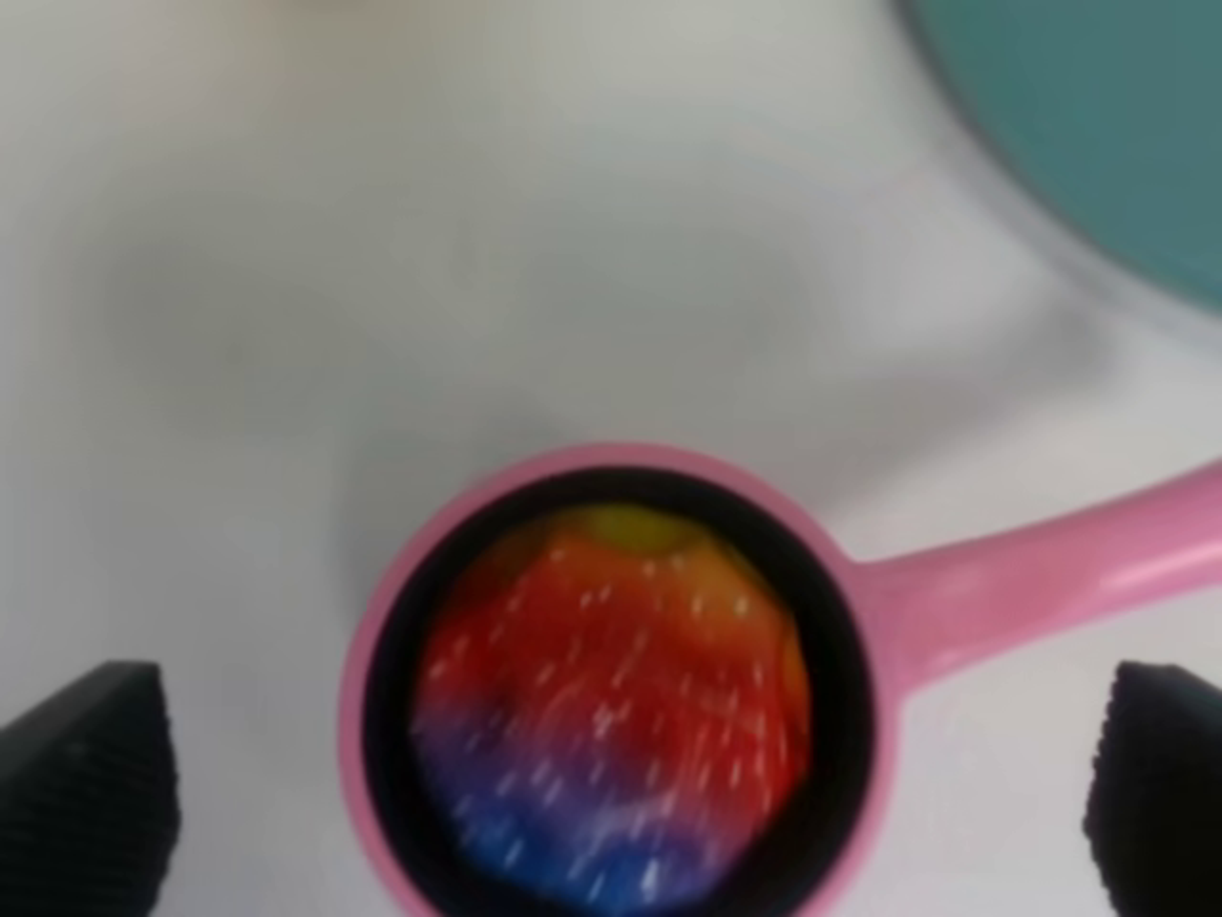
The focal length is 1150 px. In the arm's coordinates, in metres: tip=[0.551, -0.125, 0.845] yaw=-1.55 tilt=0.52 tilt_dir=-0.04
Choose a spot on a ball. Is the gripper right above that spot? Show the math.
Ball: pixel (611, 709)
Going straight down, the gripper lands at: (628, 720)
Offset right in the image ≈ -0.003 m
Offset up in the image ≈ 0.002 m
Image right, in the arm's axes = (cos(yaw), sin(yaw)) = (cos(-1.55), sin(-1.55)) = (0.021, -1.000)
Image up, in the arm's axes = (-sin(yaw), cos(yaw)) = (1.000, 0.021)
Move = offset right × image right + offset up × image up = -0.003 × (0.021, -1.000) + 0.002 × (1.000, 0.021) = (0.002, 0.003) m
Target = tip + move = (0.551, -0.125) + (0.002, 0.003) = (0.553, -0.122) m
Distance to move = √(0.002² + 0.003²) = 0.004 m
Lined up (within 0.02 m)? 0.004 < 0.02, so yes
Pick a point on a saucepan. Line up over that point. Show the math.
Saucepan: pixel (1032, 595)
Going straight down, the gripper lands at: (628, 720)
Offset right in the image ≈ 0.059 m
Offset up in the image ≈ 0.018 m
Image right, in the arm's axes = (cos(yaw), sin(yaw)) = (cos(-1.55), sin(-1.55)) = (0.021, -1.000)
Image up, in the arm's axes = (-sin(yaw), cos(yaw)) = (1.000, 0.021)
Move = offset right × image right + offset up × image up = 0.059 × (0.021, -1.000) + 0.018 × (1.000, 0.021) = (0.019, -0.059) m
Target = tip + move = (0.551, -0.125) + (0.019, -0.059) = (0.570, -0.184) m
Distance to move = √(0.019² + (-0.059)²) = 0.062 m
Lined up before the move (within 0.02 m)? 0.062 ≥ 0.02, so no
